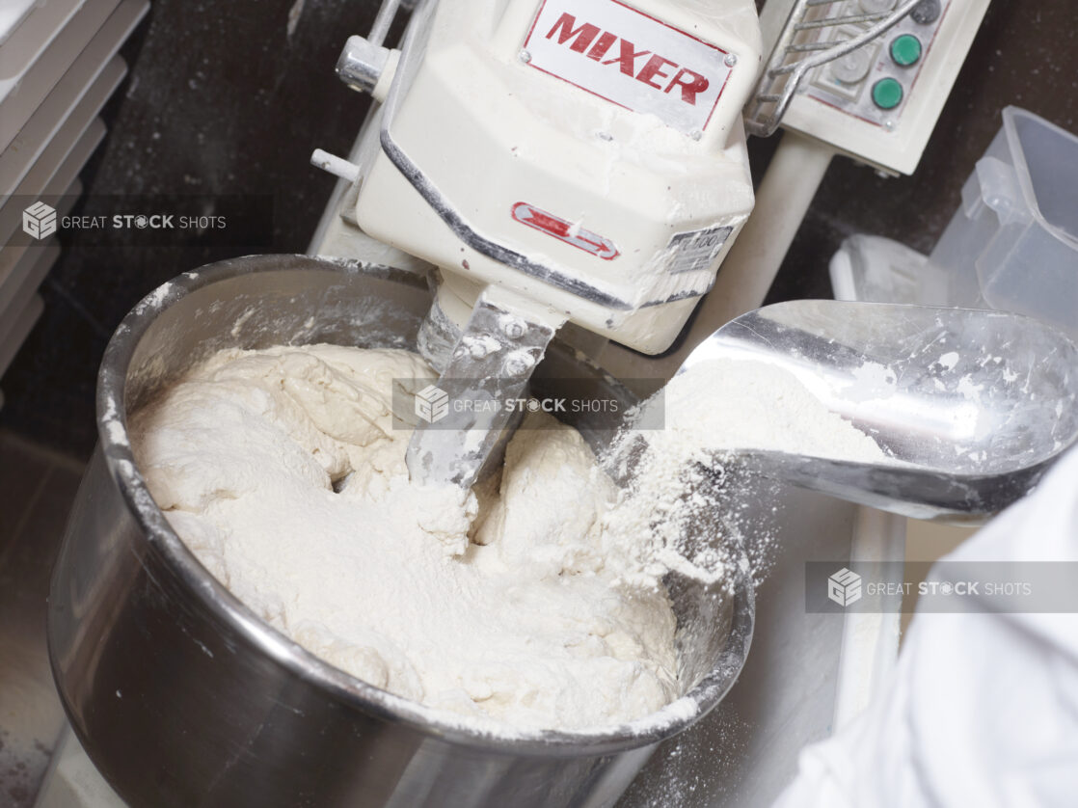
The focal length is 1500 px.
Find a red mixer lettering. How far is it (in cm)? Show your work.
Location: (629, 57)
Edges: (555, 25), (702, 92)
Size in pixels = sqrt((702 - 555)**2 + (92 - 25)**2) = 162 px
True size ~ 10.3 cm
Distance = focal length * true size / size in pixels = 1500 * 10.3 / 162 = 95.4 cm
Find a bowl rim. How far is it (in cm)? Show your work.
Location: (307, 659)
Edges: (101, 373), (646, 744)
Size in pixels = sqrt((646 - 101)**2 + (744 - 373)**2) = 659 px
True size ~ 42.0 cm
Distance = focal length * true size / size in pixels = 1500 * 42.0 / 659 = 95.6 cm
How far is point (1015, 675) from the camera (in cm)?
77.4
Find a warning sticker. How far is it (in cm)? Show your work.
Location: (565, 230)
Edges: (513, 208), (617, 255)
Size in pixels = sqrt((617 - 513)**2 + (255 - 208)**2) = 114 px
True size ~ 7.3 cm
Distance = focal length * true size / size in pixels = 1500 * 7.3 / 114 = 96.1 cm
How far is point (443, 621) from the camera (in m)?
1.090
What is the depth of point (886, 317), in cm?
116.0
